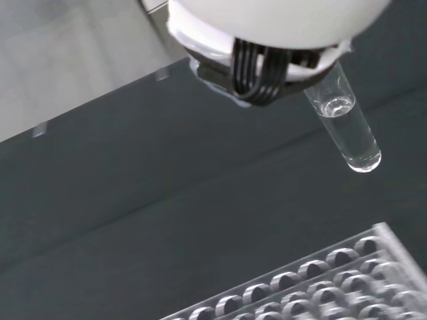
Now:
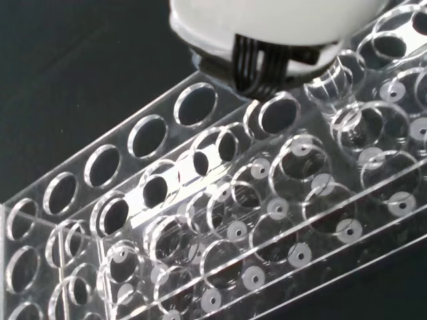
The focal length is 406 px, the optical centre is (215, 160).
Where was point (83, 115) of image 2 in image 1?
[135, 268]
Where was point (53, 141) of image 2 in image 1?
[110, 283]
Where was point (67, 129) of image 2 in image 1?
[122, 276]
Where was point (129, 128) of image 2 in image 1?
[192, 309]
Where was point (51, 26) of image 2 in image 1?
[116, 192]
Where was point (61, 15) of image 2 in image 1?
[124, 186]
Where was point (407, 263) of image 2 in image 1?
out of view
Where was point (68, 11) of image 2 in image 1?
[130, 185]
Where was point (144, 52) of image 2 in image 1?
[184, 234]
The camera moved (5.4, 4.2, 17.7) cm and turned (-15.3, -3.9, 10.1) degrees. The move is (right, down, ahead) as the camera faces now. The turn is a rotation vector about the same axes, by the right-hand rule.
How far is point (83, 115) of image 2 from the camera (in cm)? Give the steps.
In image 1: (135, 268)
Lens distortion: small
Corrected for the turn = (135, 268) rotated by (15.3, 3.9, -10.1) degrees = (176, 166)
Shift in x = 176 - 83 = 93 px
Pixels from centre = 176 - 215 = -39 px
Depth = (focal length · move right - pixels from centre · move ahead) / shift = (406 · 5.4 - (-39) · 17.7) / 93 = (2192.4 - (-690.3)) / 93 = 2882.7 / 93 = 31.0 cm
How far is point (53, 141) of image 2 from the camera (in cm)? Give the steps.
In image 1: (110, 283)
Lens distortion: small
Corrected for the turn = (110, 283) rotated by (15.3, 3.9, -10.1) degrees = (156, 184)
Shift in x = 156 - 53 = 103 px
Pixels from centre = 156 - 215 = -59 px
Depth = (focal length · move right - pixels from centre · move ahead) / shift = (406 · 5.4 - (-59) · 17.7) / 103 = (2192.4 - (-1044.3)) / 103 = 3236.7 / 103 = 31.4 cm
